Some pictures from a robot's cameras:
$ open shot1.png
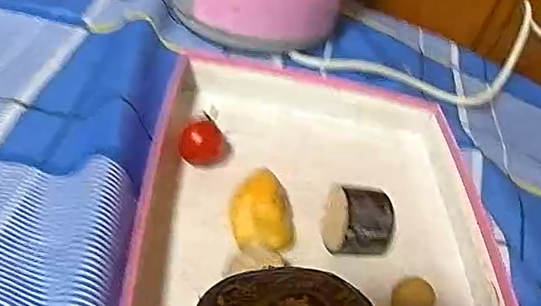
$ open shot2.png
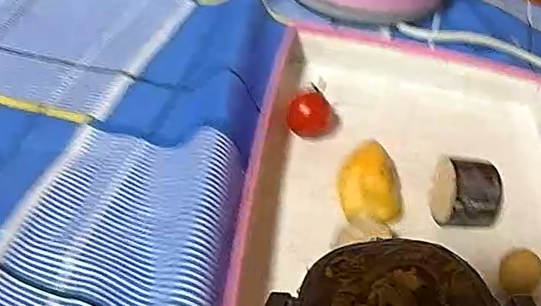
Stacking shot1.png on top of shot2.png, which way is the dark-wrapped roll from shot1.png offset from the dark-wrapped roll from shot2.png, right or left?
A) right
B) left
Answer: B)
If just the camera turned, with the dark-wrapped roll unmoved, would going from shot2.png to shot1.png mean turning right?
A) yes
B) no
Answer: A)
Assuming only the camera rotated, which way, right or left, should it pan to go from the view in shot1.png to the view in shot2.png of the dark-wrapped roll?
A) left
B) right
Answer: A)
